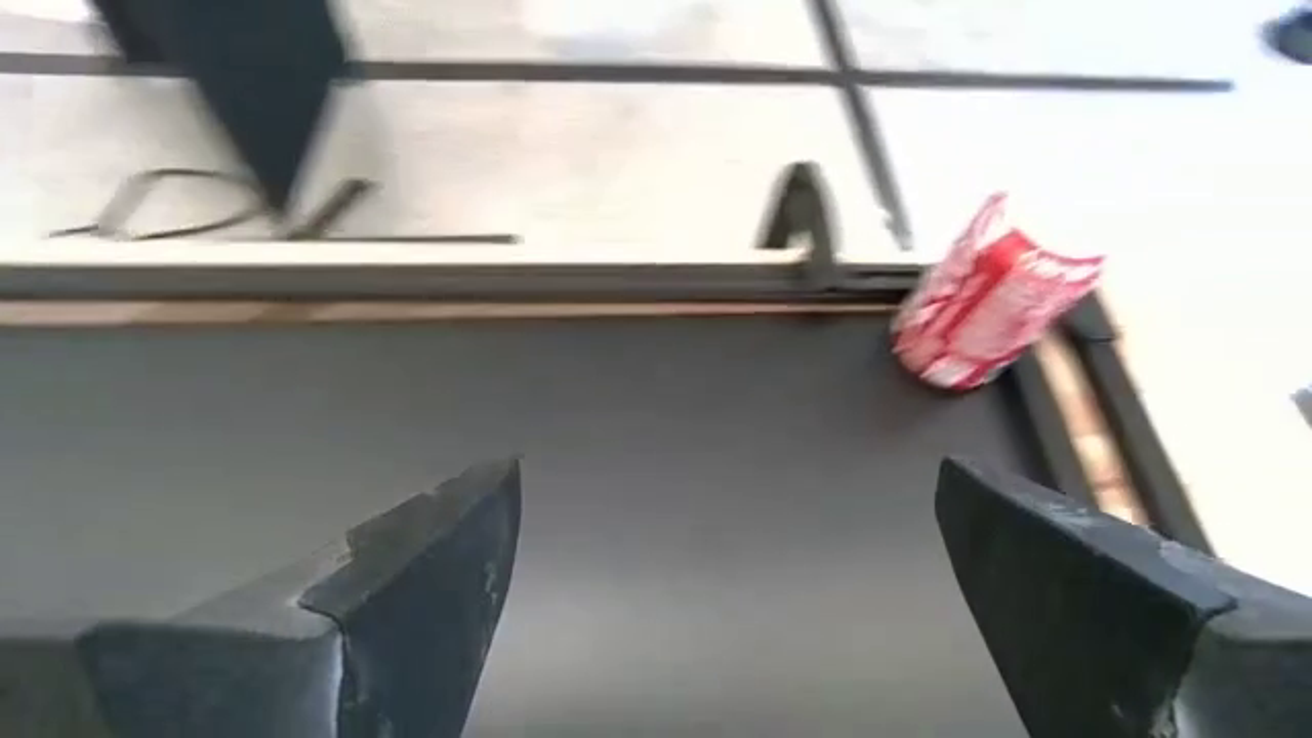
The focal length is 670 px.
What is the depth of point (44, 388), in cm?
34.2
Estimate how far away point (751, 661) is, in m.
0.320
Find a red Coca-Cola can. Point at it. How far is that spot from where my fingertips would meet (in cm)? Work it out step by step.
Where the fingertips would meet: pixel (728, 487), depth: about 10.9 cm
Red Coca-Cola can: pixel (1005, 285), depth: about 33.0 cm
Ahead = object depth - fingertip depth = 33.0 - 10.9 = 22.1 cm
Right of the fingertips: about 15.9 cm
Down from the fingertips: about -6.2 cm
Distance = sqrt(ahead^2 + right^2 + down^2) = sqrt(22.1^2 + 15.9^2 + (-6.2)^2) = 27.9 cm
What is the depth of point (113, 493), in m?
0.321
